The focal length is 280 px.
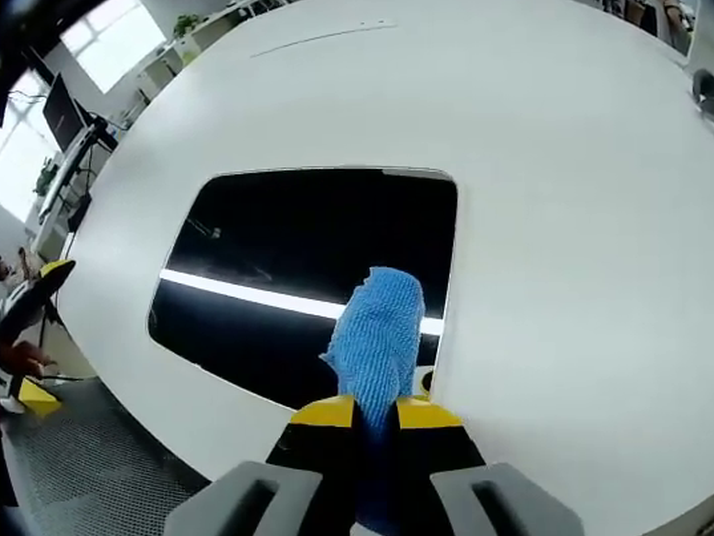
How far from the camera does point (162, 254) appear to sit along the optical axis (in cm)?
21.6

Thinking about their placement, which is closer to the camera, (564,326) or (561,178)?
(564,326)

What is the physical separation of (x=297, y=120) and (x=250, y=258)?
0.149m

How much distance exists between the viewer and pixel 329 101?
241 millimetres

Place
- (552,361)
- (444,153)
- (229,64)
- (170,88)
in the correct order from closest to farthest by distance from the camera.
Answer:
(552,361) < (444,153) < (229,64) < (170,88)

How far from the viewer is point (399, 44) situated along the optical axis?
10.77 inches

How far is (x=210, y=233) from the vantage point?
201 millimetres

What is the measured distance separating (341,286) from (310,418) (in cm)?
8.5

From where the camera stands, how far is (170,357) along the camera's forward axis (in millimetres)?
170

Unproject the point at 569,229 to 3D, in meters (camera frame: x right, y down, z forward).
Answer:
(0.133, -0.025, 0.138)

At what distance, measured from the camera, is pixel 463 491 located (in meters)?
0.047

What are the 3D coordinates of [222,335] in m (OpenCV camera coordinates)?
(-0.086, 0.043, 0.162)

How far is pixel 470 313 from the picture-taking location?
0.135m

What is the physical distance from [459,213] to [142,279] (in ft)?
0.908

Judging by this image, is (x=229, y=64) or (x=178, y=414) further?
(x=229, y=64)

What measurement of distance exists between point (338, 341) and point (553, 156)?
19.9 centimetres

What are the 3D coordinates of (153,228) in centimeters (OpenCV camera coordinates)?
(-21.6, -4.3, 23.9)

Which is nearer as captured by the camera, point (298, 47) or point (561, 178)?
point (561, 178)

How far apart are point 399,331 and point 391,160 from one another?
0.129 m

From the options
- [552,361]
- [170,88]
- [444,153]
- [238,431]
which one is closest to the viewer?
[552,361]

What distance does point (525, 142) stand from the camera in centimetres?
16.9

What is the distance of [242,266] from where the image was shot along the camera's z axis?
0.178 metres

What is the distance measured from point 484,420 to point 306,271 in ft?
0.421
